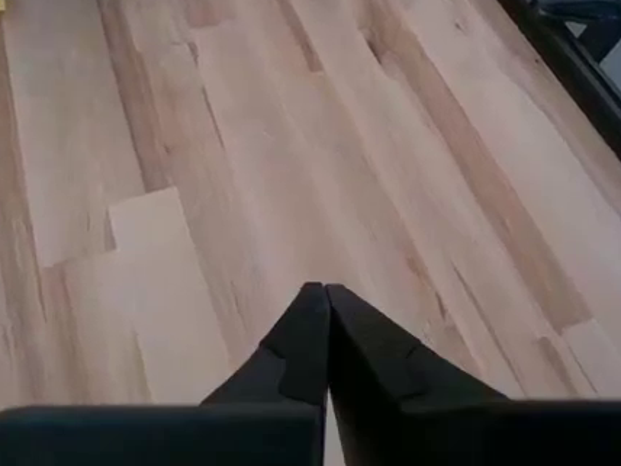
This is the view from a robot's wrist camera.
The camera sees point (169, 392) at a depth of 24 cm.
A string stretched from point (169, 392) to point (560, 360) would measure 22 cm.
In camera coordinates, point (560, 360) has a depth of 28 cm.
